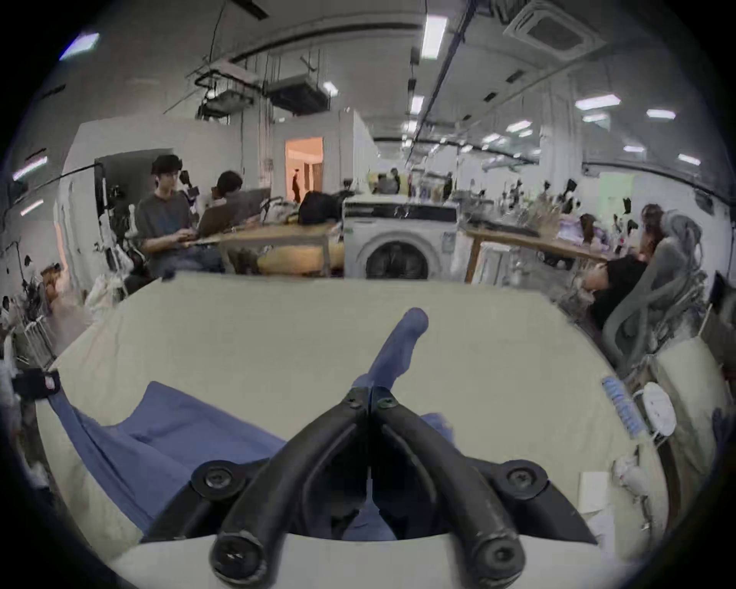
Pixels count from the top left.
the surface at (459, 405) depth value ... 353 millimeters.
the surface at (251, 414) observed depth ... 323 millimeters.
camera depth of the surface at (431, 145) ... 6231 millimeters.
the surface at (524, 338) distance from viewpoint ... 517 millimeters.
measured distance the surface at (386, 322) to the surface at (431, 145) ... 7982 millimeters.
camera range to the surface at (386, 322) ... 604 millimeters.
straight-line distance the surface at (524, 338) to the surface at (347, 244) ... 910 millimeters.
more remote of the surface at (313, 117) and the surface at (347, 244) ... The surface at (313, 117).
